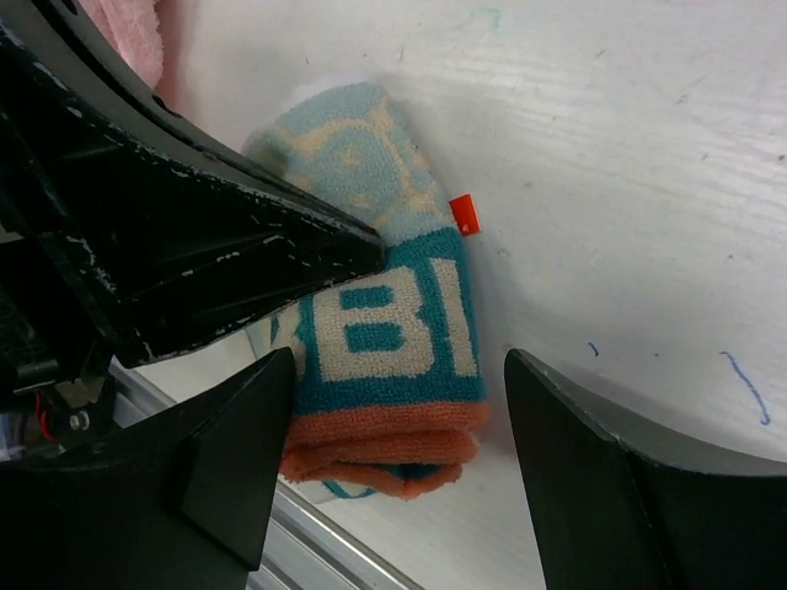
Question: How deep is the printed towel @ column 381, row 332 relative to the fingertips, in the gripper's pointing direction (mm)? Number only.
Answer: 6

